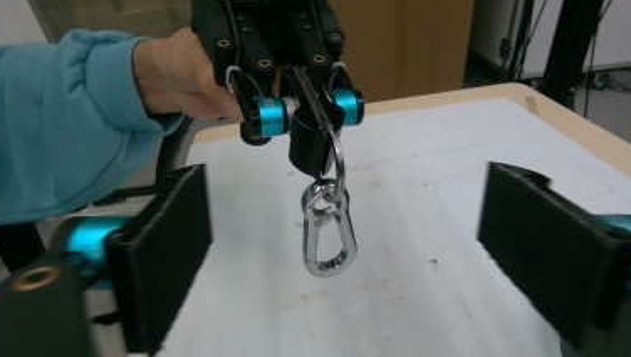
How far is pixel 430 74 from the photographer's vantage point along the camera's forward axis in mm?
1967

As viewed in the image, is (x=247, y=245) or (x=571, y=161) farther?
(x=571, y=161)

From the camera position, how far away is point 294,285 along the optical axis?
321 mm

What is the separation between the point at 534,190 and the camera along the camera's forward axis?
78mm

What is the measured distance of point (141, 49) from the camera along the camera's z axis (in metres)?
0.253

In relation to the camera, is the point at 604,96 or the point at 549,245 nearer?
the point at 549,245

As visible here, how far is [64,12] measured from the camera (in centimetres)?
212.8

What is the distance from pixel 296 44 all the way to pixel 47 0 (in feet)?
8.727

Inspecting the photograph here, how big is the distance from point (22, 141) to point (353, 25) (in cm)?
174.8

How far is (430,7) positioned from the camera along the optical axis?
1787mm

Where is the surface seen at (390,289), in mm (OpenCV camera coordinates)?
(62, 93, 309)

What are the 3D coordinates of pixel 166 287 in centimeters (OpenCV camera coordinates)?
(-3.0, 2.2, 7.4)

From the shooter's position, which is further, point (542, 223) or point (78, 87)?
point (78, 87)

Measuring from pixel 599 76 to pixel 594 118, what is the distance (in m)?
0.525

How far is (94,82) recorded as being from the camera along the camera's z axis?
0.262 metres

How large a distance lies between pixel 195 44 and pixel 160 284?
0.174 m

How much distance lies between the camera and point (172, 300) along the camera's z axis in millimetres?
76

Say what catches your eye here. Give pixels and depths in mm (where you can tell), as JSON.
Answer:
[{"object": "white table mat", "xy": [455, 222], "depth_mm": 368}, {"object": "silver snap-hook carabiner", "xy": [329, 230]}]
